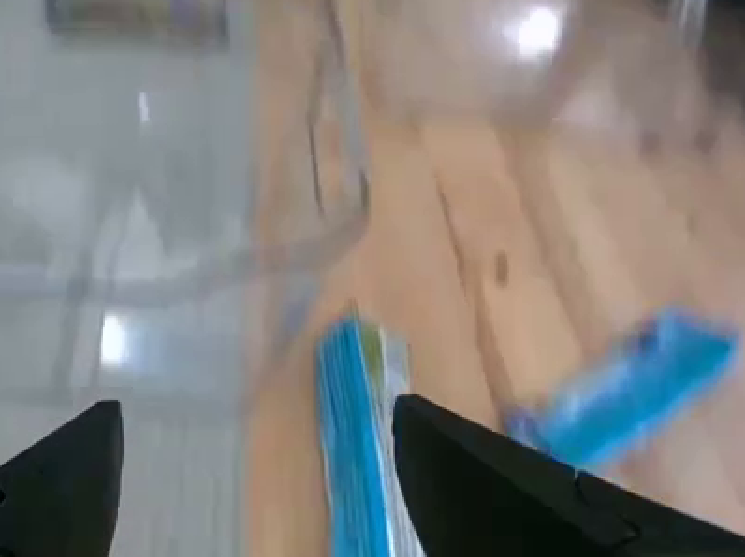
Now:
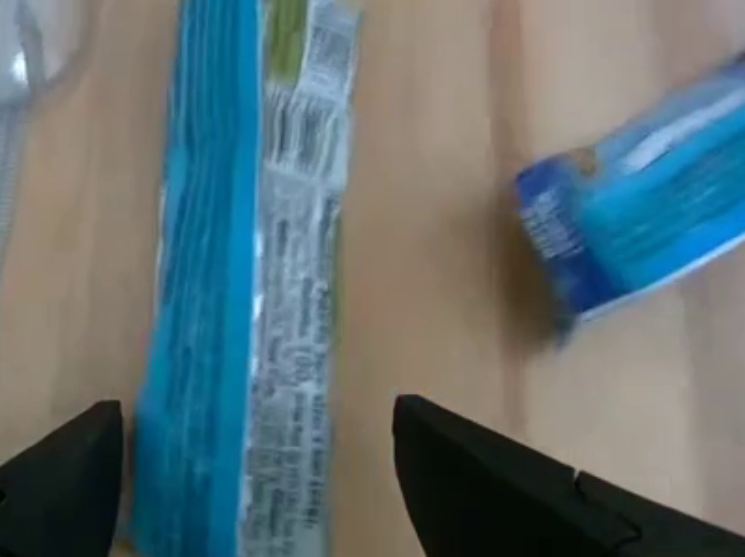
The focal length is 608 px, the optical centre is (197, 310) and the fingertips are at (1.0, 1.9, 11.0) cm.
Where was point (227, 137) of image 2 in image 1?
[354, 412]
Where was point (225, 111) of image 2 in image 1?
[350, 398]
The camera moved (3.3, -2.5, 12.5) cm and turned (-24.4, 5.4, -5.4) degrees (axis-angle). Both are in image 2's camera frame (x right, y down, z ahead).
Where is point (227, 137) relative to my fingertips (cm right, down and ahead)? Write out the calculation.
In image 1: (354, 412)
Lens distortion: small
Without the rotation = (354, 412) rotated by (24.4, -5.4, 5.4) degrees = (298, 161)
Disparity in x = 298 − 227 = 71 px
Pixels from centre = 298 − 197 = 101 px
Depth = (focal length × move right − pixels from centre × move ahead) ÷ disparity = (608 × 3.3 − 101 × 12.5) ÷ 71 = (2006.4 − 1262.5) ÷ 71 = 743.9 ÷ 71 = 10.5 cm
Right of the camera = (x − centre x) × depth ÷ focal length = (227 − 197) × 10.5 ÷ 608 = 0.5 cm
Down from the camera = (y − centre y) × depth ÷ focal length = (137 − 310) × 10.5 ÷ 608 = -3.0 cm
Offset = (right, down, depth) − fingertips = (0.5, -3.0, 10.5) − (1.0, 1.9, 11.0) = (-0.5, -4.9, -0.5) cm
Between the fingers? no
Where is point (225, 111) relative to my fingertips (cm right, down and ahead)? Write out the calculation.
In image 1: (350, 398)
Lens distortion: small
Without the rotation = (350, 398) rotated by (24.4, -5.4, 5.4) degrees = (296, 147)
Disparity in x = 296 − 225 = 71 px
Pixels from centre = 296 − 197 = 99 px
Depth = (focal length × move right − pixels from centre × move ahead) ÷ disparity = (608 × 3.3 − 99 × 12.5) ÷ 71 = (2006.4 − 1237.5) ÷ 71 = 768.9 ÷ 71 = 10.8 cm
Right of the camera = (x − centre x) × depth ÷ focal length = (225 − 197) × 10.8 ÷ 608 = 0.5 cm
Down from the camera = (y − centre y) × depth ÷ focal length = (111 − 310) × 10.8 ÷ 608 = -3.5 cm
Offset = (right, down, depth) − fingertips = (0.5, -3.5, 10.8) − (1.0, 1.9, 11.0) = (-0.5, -5.4, -0.2) cm
Between the fingers? no
